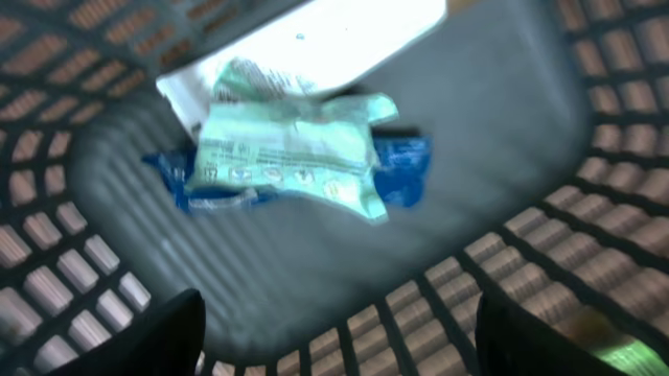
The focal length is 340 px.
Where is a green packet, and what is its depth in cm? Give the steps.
Pixel: (286, 145)
Edge pixels: (203, 128), (377, 158)
Span in the image = sqrt((377 - 203)**2 + (158 - 128)**2) = 177 px
True span ~ 10.0 cm
Depth = focal length * true span / span in the image = 340 * 10.0 / 177 = 19.2 cm
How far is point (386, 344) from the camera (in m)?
0.23
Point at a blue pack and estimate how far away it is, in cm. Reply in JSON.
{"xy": [402, 153], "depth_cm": 23.2}
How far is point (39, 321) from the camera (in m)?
0.18
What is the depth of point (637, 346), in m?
0.15
